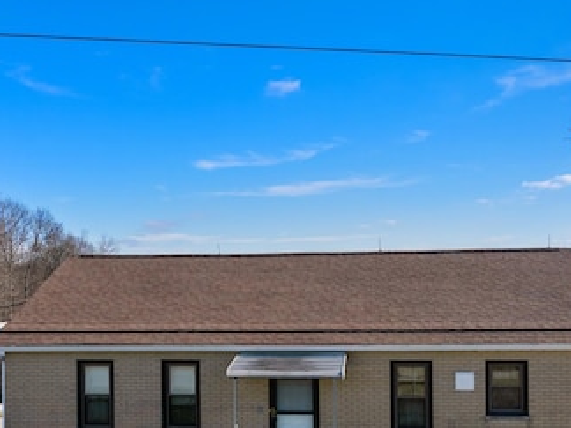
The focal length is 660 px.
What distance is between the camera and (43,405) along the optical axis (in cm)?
1337

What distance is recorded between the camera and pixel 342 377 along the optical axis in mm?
12234

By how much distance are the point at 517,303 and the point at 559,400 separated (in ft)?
7.23

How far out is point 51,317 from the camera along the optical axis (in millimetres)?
14191

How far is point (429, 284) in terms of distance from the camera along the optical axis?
1517 centimetres

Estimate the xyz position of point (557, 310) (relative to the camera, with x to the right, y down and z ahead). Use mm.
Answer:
(5613, 2030, 13541)

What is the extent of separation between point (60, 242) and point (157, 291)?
5516cm

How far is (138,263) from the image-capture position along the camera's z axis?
1732 cm

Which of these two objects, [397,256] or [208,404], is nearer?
[208,404]

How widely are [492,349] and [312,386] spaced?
3627 millimetres

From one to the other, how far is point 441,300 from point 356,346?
8.27 feet

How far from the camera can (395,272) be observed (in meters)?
16.0

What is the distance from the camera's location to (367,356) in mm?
13040

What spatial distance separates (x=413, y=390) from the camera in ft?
42.8

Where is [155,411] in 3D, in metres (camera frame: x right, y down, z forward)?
(-2.66, 4.07, 13.17)

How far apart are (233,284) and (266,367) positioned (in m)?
3.74

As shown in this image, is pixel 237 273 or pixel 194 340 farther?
pixel 237 273

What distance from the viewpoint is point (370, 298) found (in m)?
14.7

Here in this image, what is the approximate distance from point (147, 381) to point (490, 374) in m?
6.97

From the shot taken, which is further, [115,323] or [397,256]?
[397,256]

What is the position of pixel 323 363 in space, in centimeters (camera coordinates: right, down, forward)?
(72, 288, 1238)
